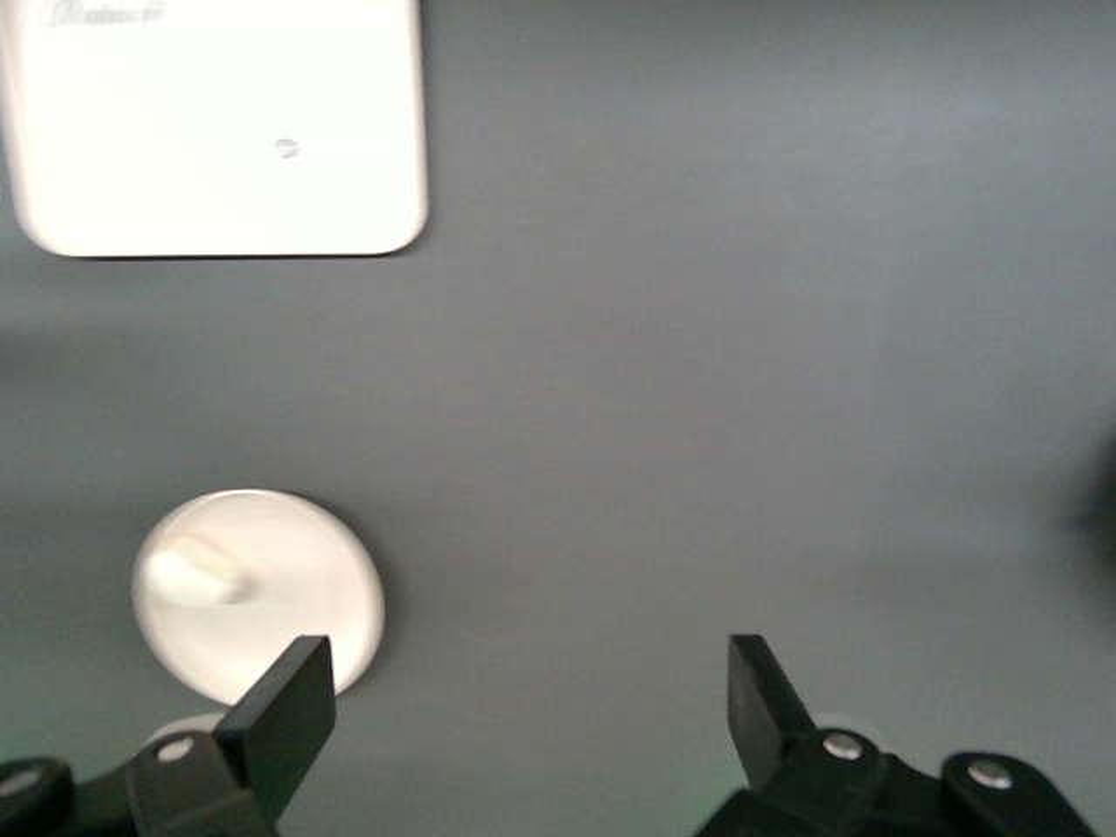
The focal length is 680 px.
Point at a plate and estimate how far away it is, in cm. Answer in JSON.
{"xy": [288, 602], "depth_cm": 57.4}
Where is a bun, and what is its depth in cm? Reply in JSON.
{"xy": [194, 569], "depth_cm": 53.4}
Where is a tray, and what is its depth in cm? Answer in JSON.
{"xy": [220, 124], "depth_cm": 50.5}
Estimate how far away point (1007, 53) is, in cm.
49.3
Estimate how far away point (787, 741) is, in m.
0.112
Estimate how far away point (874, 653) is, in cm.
58.7
